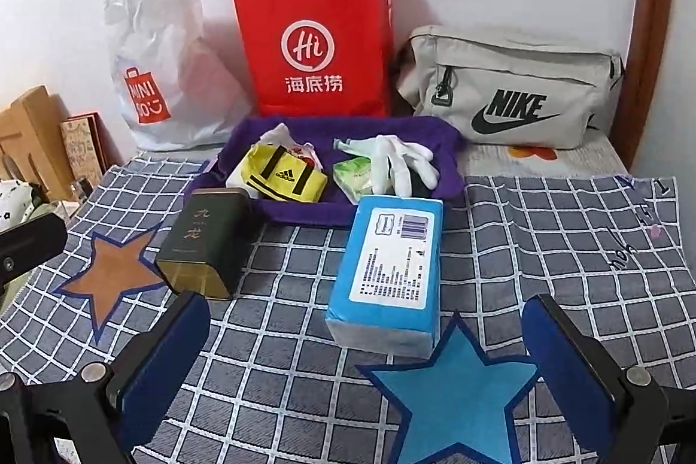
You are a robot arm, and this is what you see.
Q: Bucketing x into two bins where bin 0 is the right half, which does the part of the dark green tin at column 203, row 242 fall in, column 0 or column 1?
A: Column 1
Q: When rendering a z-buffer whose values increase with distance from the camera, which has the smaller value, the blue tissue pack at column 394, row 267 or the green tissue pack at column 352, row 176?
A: The blue tissue pack
